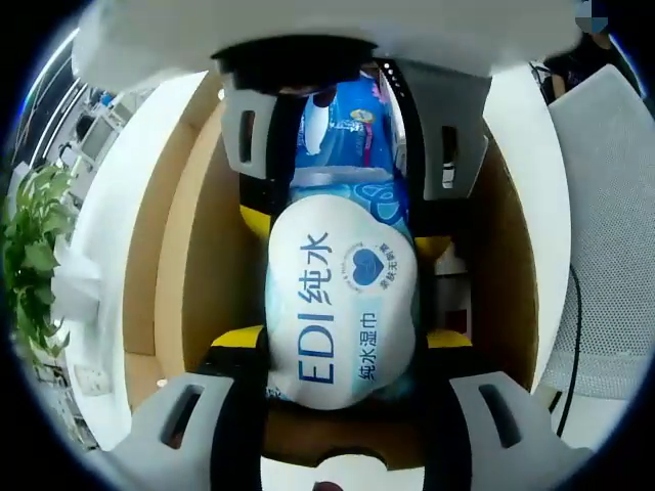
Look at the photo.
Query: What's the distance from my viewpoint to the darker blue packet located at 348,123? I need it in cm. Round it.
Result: 13
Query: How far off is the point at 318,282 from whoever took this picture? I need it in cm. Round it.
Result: 9
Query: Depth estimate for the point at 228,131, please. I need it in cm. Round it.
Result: 8
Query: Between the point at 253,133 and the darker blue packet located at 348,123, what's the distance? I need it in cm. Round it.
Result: 8
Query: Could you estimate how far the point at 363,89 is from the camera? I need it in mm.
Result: 153
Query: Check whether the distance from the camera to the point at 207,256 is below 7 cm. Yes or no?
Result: no
